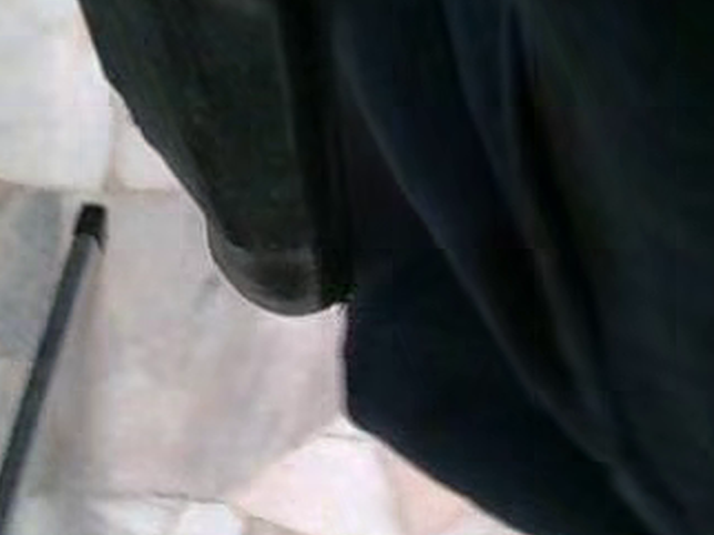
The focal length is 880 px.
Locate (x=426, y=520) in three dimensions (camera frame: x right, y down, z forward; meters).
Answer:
(0.070, 0.253, 0.860)

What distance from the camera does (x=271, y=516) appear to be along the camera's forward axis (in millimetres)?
860

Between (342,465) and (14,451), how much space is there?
0.328 metres

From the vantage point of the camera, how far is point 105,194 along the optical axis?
2.566ft

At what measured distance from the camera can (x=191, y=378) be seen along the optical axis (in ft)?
2.702

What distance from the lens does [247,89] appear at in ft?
0.221

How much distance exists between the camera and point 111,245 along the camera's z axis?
2.603 ft

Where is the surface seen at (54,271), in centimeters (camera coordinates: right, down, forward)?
(-27.1, 0.5, 80.3)

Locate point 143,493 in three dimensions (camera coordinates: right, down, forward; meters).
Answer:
(-0.211, 0.223, 0.857)

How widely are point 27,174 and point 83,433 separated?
24.7 centimetres

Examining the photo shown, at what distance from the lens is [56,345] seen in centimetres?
67.7

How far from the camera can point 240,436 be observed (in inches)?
32.98

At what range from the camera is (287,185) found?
7.8 centimetres

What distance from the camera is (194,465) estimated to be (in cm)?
84.7
